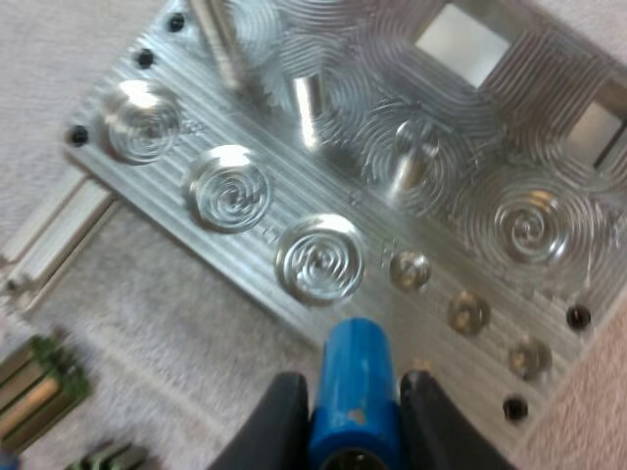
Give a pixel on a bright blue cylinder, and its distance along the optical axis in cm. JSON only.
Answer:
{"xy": [355, 387], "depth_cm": 11.0}

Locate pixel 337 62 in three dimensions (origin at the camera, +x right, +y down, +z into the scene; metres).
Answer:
(0.007, -0.083, 0.273)

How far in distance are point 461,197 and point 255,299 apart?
0.101 metres

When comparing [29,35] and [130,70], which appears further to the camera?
[29,35]

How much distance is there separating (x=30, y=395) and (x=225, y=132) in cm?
14.9

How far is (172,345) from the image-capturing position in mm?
312

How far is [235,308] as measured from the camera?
1.032 feet

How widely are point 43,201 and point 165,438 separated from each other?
0.135 metres

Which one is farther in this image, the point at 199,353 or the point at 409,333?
the point at 199,353

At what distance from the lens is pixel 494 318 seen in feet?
0.834

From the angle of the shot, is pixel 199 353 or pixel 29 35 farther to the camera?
pixel 29 35

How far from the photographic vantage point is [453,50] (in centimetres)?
27.4

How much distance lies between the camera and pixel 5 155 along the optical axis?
1.085 feet

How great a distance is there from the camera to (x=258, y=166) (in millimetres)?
267

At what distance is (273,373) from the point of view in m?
0.310

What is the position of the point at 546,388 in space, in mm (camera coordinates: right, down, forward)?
(94, 60, 250)

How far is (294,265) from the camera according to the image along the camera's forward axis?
26.2 cm
